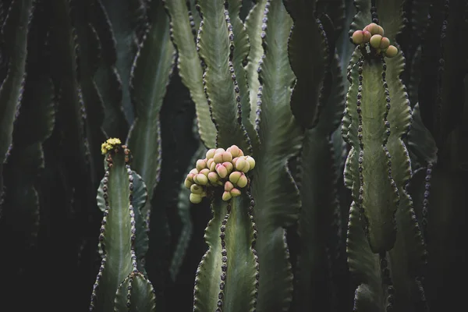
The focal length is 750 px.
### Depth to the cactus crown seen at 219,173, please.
85.1 centimeters

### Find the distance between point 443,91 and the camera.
99.4 centimeters

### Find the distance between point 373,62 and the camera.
90.4 centimeters

